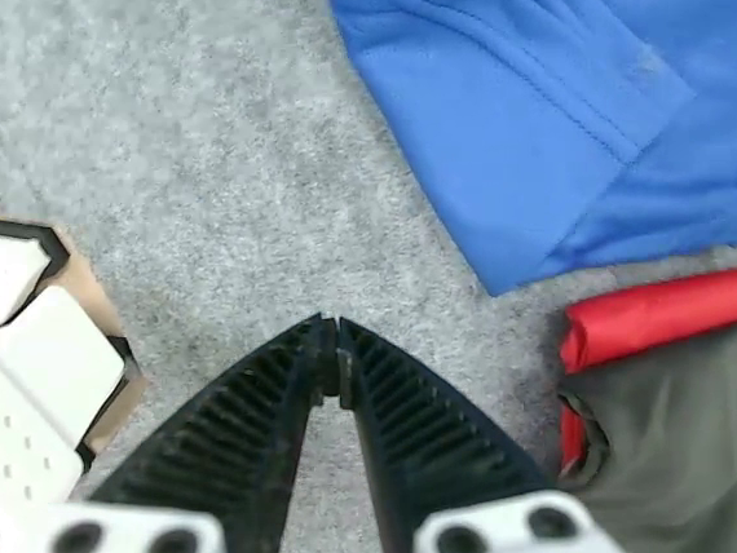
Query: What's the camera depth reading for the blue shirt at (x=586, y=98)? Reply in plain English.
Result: The blue shirt at (x=586, y=98) appears at a camera distance of 194 mm.
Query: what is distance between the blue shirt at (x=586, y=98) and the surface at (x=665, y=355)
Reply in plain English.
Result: A string stretched from the blue shirt at (x=586, y=98) to the surface at (x=665, y=355) would measure 92 mm.
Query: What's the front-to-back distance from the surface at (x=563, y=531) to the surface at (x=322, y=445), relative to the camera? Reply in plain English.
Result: Taking the surface at (x=563, y=531) as the reference, the surface at (x=322, y=445) is farther away by 192 mm.
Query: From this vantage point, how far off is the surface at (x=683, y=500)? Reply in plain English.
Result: The depth at the surface at (x=683, y=500) is 208 mm.
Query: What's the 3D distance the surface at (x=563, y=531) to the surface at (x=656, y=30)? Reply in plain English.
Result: distance from the surface at (x=563, y=531) to the surface at (x=656, y=30) is roughly 169 mm
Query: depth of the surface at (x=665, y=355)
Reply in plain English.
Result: The camera is separated from the surface at (x=665, y=355) by 203 mm.
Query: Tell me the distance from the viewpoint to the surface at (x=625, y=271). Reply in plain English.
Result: The distance between the lens and the surface at (x=625, y=271) is 229 mm.
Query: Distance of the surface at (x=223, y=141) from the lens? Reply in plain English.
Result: The estimated depth of the surface at (x=223, y=141) from the camera is 205 mm.
